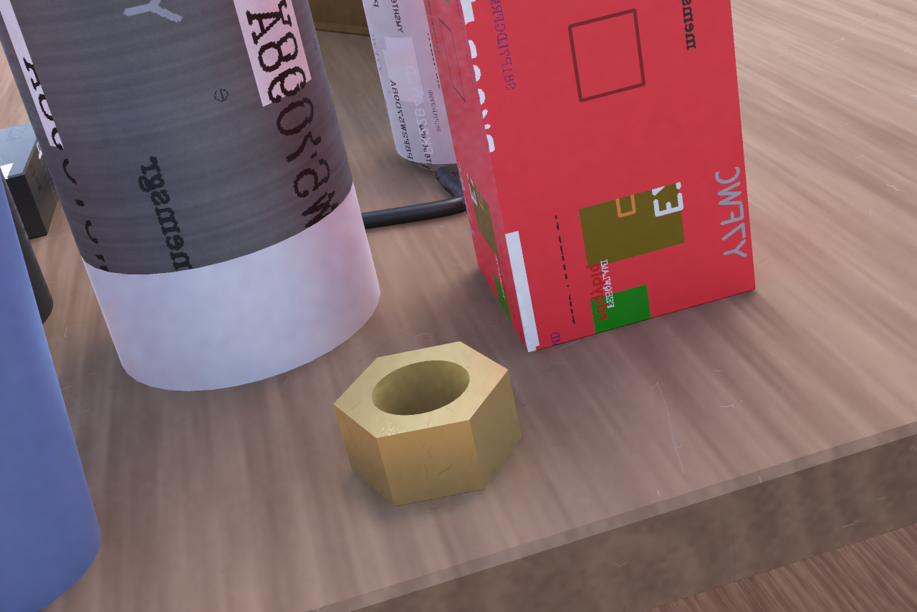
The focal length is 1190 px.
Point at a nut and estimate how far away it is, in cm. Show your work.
Position in the image: (435, 438)
Endpoints: (344, 440), (515, 406)
Span in pixels = √((515 − 344)² + (440 − 406)²) = 174 px
Actual span ≈ 4.4 cm
Depth = focal length × actual span ÷ span in pixels = 1190 × 4.4 ÷ 174 = 30.1 cm
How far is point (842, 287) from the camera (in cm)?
34.0
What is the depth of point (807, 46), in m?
0.53
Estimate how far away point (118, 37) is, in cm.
30.8
